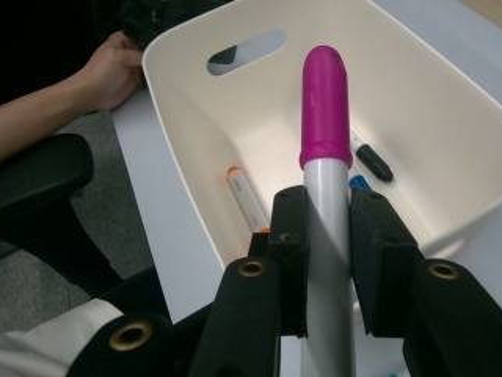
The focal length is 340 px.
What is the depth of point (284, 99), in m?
0.389
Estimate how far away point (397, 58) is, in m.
0.272
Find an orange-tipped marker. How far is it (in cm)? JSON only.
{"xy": [245, 195], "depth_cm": 34.1}
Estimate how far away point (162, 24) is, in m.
0.387
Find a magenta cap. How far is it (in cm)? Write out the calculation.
Location: (325, 101)
Endpoints: (301, 107), (347, 106)
Apparent size = sqrt((347 - 301)^2 + (107 - 106)^2) = 46 px
Actual size ≈ 1.8 cm
Depth = focal length * actual size / apparent size = 340 * 1.8 / 46 = 13.3 cm
